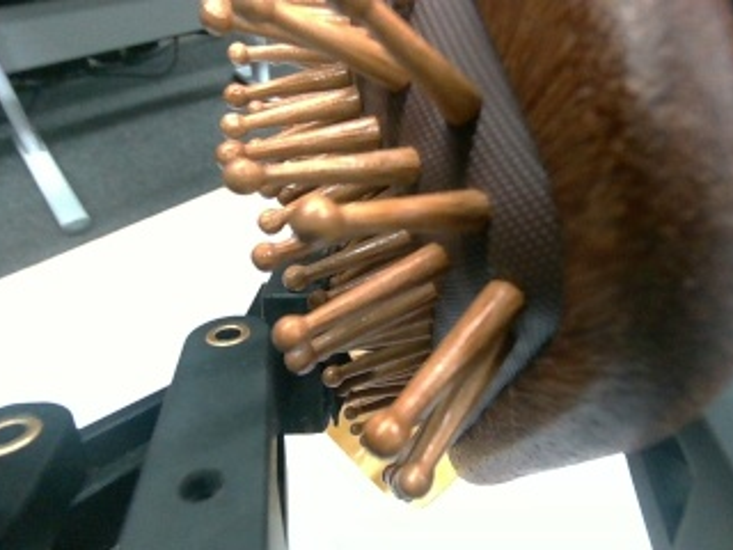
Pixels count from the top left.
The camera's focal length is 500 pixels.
Of the point at <372, 315> and the point at <40, 179>, the lower depth value goes to the point at <372, 315>.
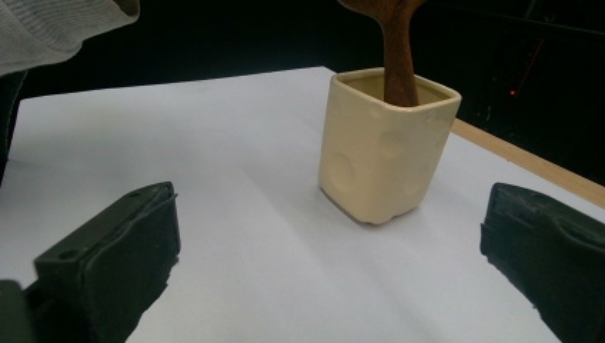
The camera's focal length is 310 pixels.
Of the point at <183, 203> and the point at <276, 163>, the lower depth value goes to the point at <183, 203>.
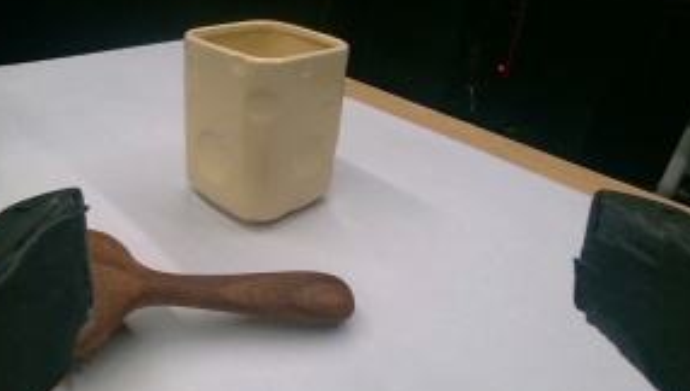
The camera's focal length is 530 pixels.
Of the point at <59, 162> and the point at <683, 150>, the lower depth value goes to the point at <59, 162>.
